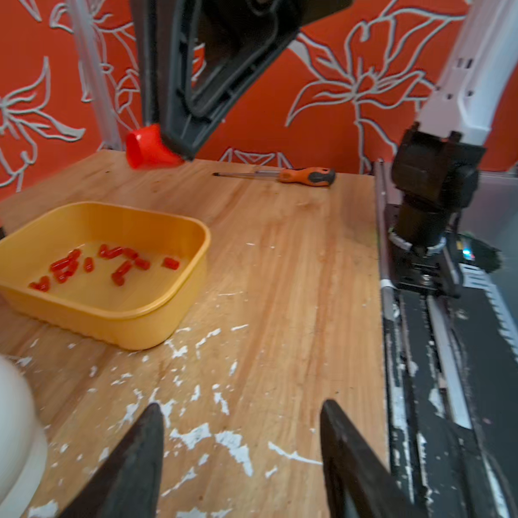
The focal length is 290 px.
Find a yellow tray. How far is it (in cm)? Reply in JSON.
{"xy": [131, 315], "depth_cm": 25.1}
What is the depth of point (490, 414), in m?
0.241
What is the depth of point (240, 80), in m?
0.133
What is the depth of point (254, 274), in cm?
38.6
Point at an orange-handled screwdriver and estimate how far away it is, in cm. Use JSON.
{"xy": [317, 177], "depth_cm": 56.5}
